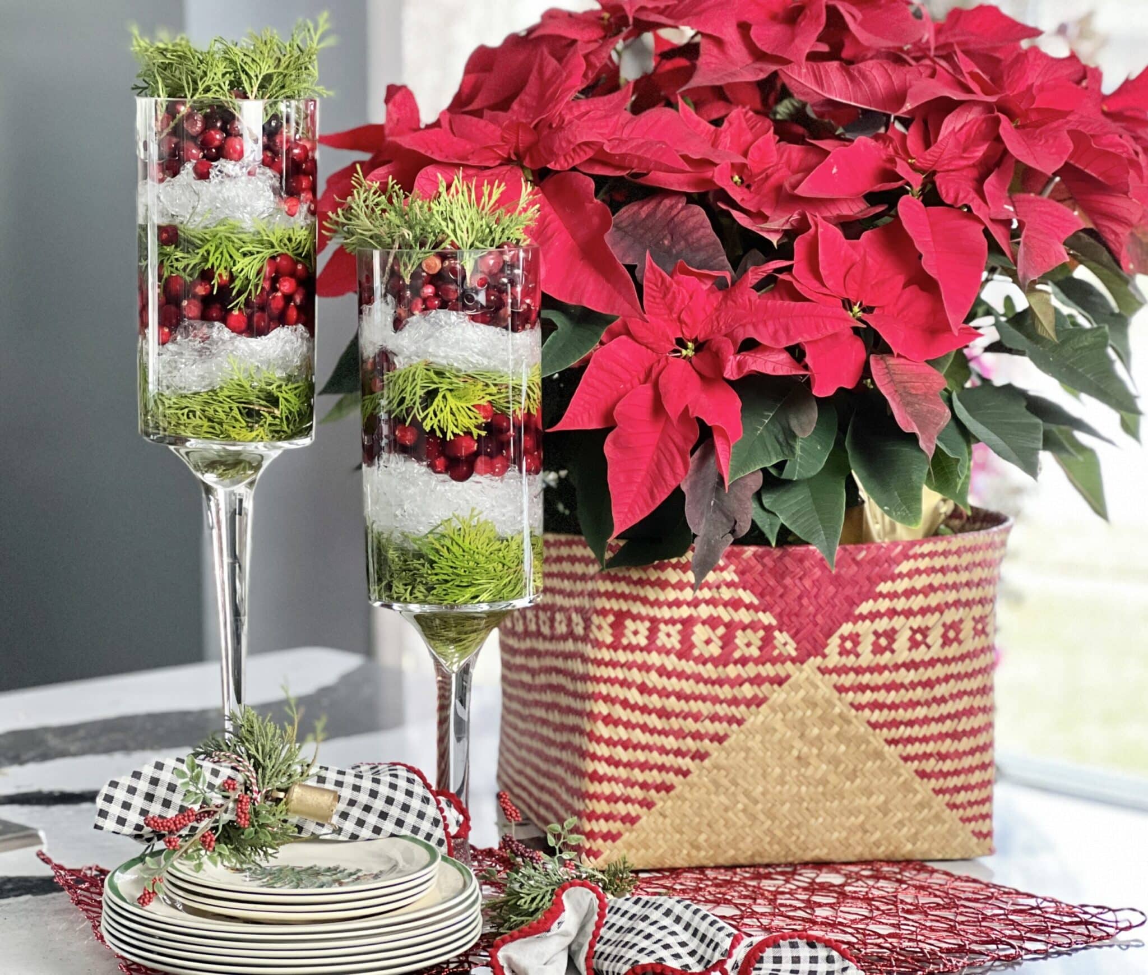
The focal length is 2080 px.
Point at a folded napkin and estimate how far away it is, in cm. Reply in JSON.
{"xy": [350, 820], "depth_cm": 124.7}
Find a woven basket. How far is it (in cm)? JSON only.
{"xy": [760, 702], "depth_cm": 132.3}
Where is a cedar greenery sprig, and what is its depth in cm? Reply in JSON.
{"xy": [429, 218], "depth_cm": 117.8}
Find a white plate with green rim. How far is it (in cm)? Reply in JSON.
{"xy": [286, 967], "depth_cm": 107.8}
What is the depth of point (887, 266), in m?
1.259
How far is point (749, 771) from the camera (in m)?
1.334
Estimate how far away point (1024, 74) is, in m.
1.291
